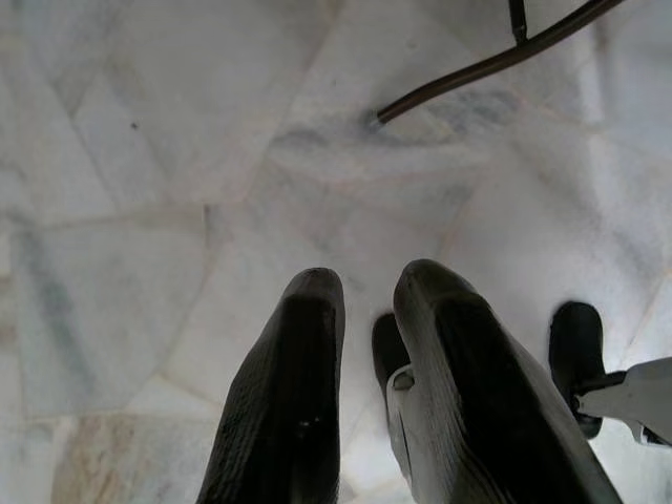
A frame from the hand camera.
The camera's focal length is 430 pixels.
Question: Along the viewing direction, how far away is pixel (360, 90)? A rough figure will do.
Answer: About 0.70 m

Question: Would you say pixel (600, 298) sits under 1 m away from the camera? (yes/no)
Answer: Yes

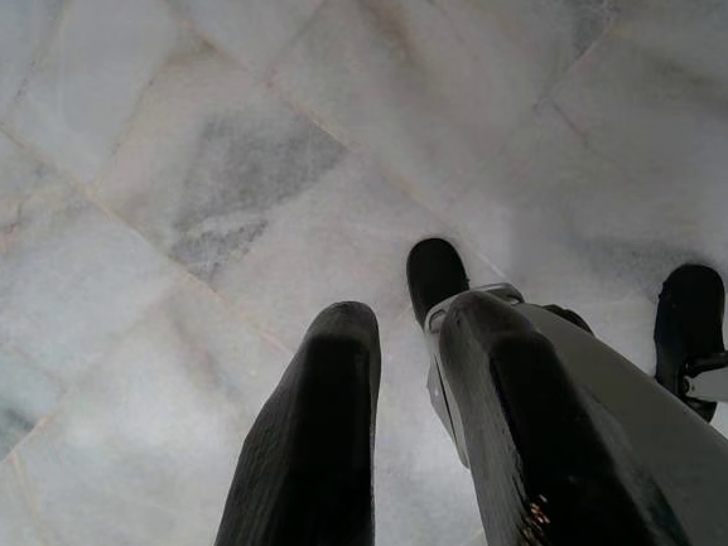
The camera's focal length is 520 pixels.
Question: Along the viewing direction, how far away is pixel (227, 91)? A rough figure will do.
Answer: About 0.65 m

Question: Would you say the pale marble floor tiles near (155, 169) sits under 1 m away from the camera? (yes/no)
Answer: Yes

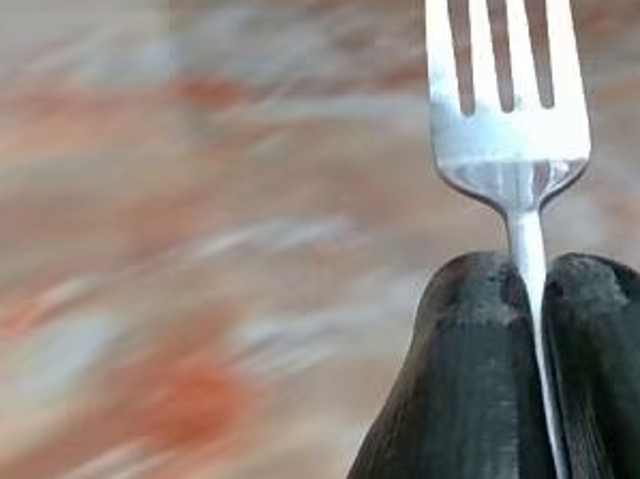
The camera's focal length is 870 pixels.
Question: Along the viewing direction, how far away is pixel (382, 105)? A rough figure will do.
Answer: About 0.48 m

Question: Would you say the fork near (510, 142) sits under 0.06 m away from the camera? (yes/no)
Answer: No

